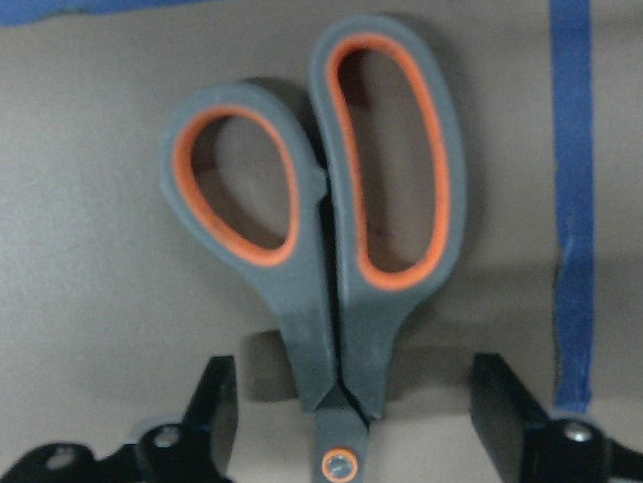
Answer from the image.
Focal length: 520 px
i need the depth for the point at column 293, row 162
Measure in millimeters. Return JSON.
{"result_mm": 136}
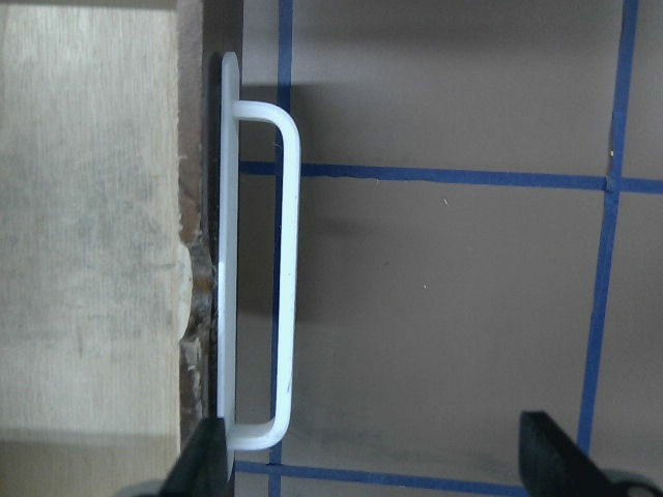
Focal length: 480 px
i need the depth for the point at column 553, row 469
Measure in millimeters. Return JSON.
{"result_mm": 121}
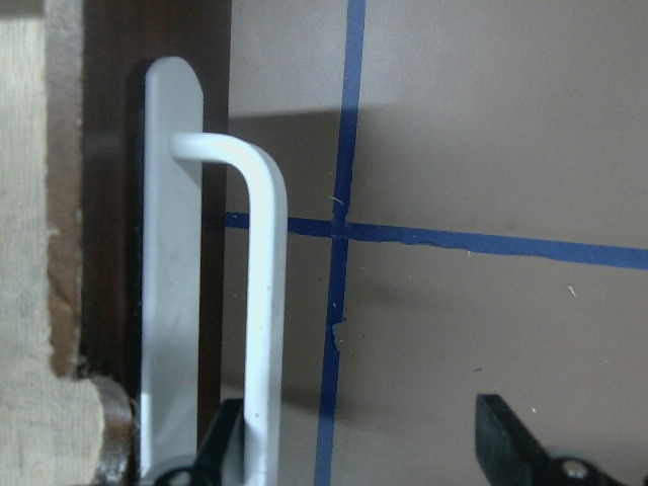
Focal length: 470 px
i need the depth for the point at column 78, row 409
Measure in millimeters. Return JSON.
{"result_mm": 183}
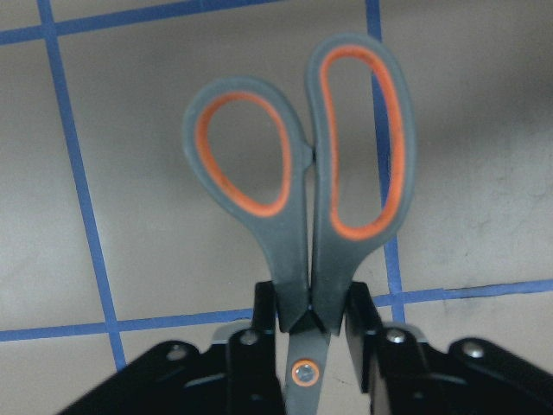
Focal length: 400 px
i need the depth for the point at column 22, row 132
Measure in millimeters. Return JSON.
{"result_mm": 324}
